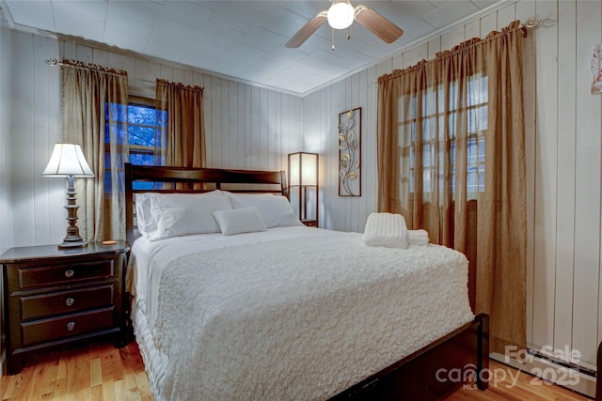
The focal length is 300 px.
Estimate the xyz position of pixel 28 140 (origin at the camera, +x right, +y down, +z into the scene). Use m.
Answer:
(-2.31, -0.51, 2.54)

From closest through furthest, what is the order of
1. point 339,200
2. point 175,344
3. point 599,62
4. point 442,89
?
point 175,344, point 599,62, point 442,89, point 339,200

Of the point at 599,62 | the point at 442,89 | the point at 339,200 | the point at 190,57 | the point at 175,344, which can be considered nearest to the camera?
the point at 175,344

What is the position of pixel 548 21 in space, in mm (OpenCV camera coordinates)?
(1663, -1205, 2012)

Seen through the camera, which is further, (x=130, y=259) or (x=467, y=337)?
(x=130, y=259)

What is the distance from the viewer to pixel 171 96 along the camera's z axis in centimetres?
321

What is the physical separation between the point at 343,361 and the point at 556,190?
6.10ft

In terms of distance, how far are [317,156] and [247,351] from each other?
3.25m

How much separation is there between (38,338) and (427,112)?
3.48 meters

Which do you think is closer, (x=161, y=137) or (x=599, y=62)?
(x=599, y=62)

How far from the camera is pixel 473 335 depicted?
5.62 feet

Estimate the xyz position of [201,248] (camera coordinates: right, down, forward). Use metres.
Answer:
(-0.65, 0.31, 1.97)

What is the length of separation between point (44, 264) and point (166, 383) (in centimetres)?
157

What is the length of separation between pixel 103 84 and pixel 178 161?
0.95 metres

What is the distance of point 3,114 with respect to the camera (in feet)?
7.39

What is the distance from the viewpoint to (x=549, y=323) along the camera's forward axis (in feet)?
6.63

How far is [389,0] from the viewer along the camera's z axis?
7.18 feet

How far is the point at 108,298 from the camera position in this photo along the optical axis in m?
2.30

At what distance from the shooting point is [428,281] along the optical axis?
5.18 feet

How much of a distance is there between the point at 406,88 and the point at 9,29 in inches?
135

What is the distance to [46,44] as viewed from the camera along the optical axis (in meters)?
2.62

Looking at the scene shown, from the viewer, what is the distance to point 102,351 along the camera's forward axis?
2.28 m
